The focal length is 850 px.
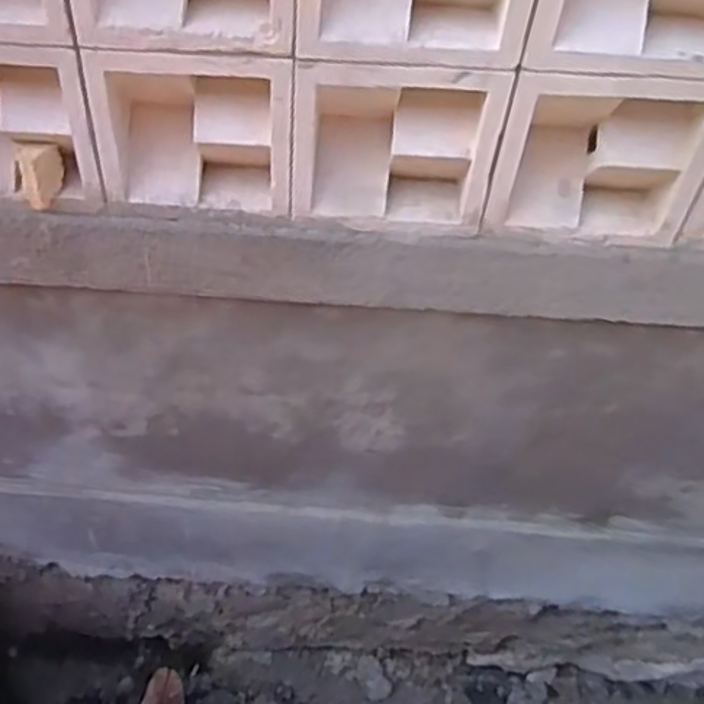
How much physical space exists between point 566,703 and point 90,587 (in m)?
0.951

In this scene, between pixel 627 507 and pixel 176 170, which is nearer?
pixel 176 170

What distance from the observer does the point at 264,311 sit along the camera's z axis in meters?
0.998

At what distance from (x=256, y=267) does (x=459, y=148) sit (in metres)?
0.251

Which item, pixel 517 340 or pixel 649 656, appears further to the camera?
pixel 649 656

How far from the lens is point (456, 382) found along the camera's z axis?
1080 mm

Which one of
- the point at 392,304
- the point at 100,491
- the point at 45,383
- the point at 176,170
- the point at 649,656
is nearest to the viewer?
the point at 176,170

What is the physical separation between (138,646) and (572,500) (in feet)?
3.059

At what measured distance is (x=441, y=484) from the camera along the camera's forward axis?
4.121 ft

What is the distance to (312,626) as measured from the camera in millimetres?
1596

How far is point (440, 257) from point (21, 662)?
1223mm

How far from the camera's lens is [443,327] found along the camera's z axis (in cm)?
101.0

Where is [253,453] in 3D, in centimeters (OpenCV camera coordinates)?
(-14.2, 14.4, 120.4)

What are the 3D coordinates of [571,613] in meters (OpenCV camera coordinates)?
(0.367, 0.442, 1.491)

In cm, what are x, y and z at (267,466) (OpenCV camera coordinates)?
(-12.3, 16.6, 123.0)

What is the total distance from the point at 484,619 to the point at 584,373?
2.144 feet

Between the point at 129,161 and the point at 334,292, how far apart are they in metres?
0.266

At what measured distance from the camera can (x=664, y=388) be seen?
107.8 centimetres

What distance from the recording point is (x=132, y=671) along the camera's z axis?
166.7cm

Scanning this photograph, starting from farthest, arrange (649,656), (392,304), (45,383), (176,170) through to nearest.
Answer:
1. (649,656)
2. (45,383)
3. (392,304)
4. (176,170)

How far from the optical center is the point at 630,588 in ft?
4.718

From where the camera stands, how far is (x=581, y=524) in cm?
133.5

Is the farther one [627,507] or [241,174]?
[627,507]
